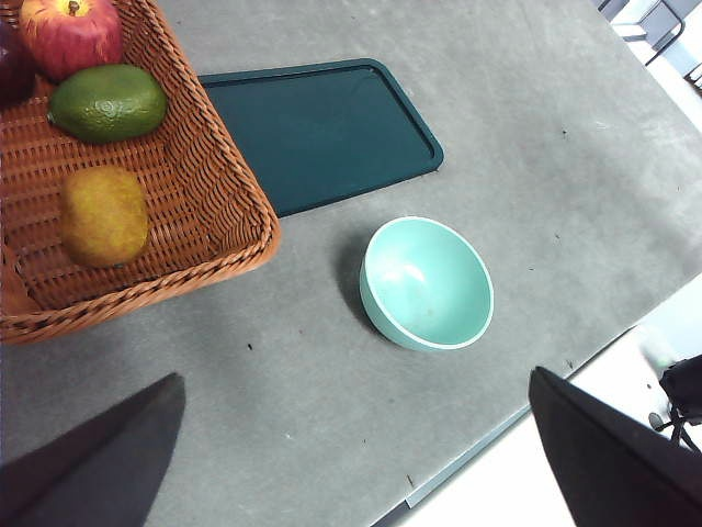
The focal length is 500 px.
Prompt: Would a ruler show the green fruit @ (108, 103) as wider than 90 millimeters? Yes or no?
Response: no

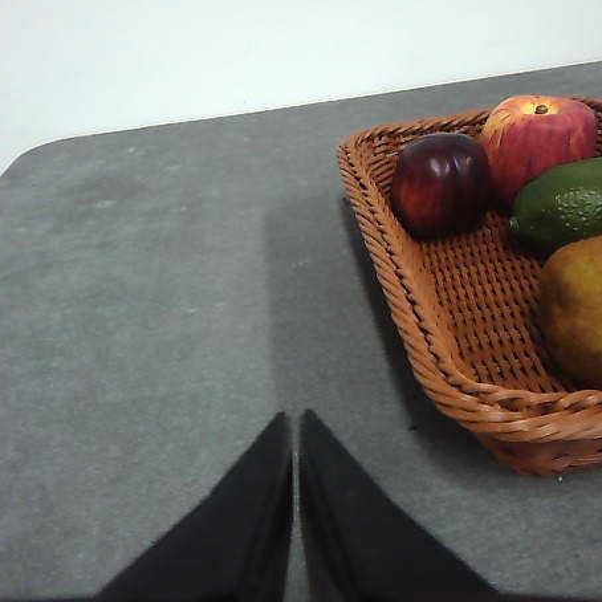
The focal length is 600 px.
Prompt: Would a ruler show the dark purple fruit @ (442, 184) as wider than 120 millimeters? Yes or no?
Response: no

